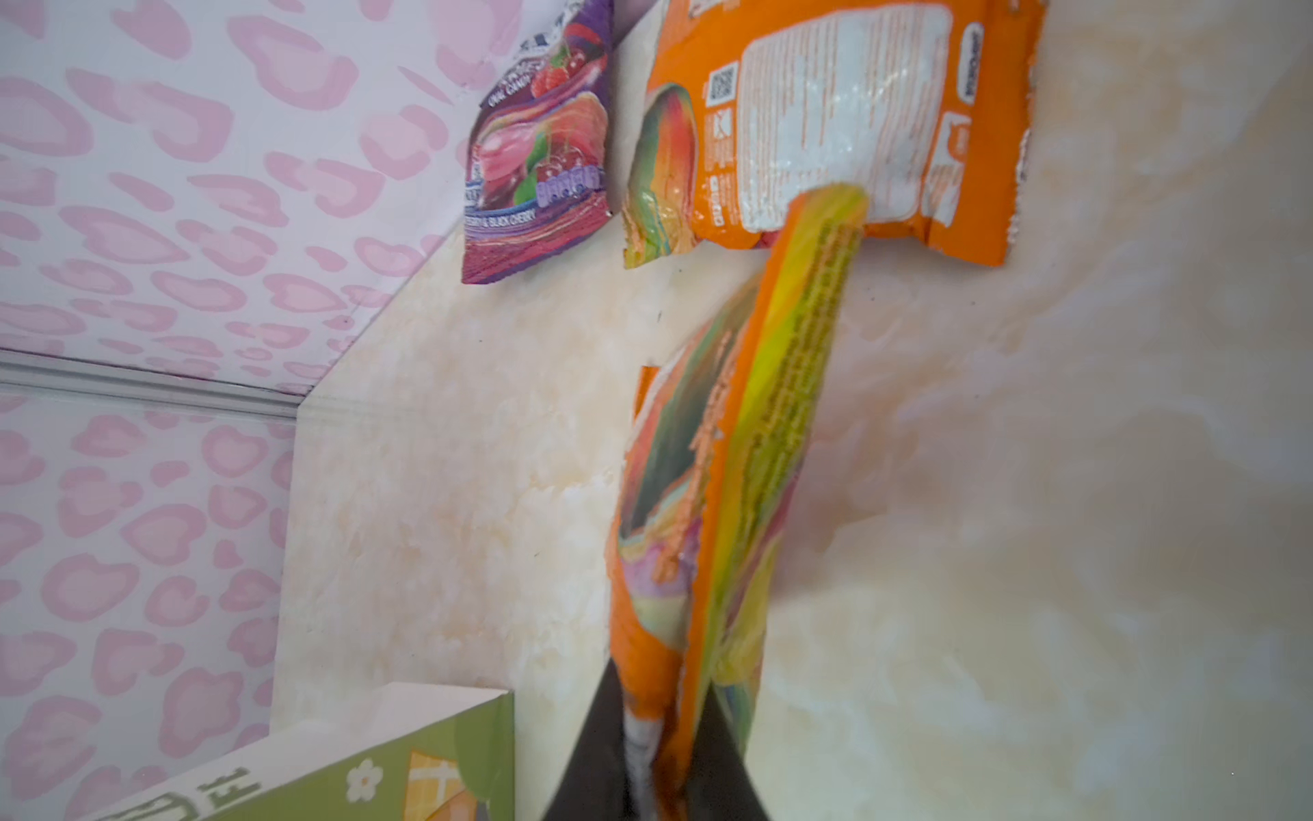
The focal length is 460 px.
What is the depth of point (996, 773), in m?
0.121
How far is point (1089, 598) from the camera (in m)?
0.114
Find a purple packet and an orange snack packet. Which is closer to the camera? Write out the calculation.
Purple packet: pixel (535, 178), depth ≈ 24.9 cm
Orange snack packet: pixel (877, 95), depth ≈ 13.7 cm
Comparison: 13.7 < 24.9
Answer: orange snack packet
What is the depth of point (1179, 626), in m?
0.104
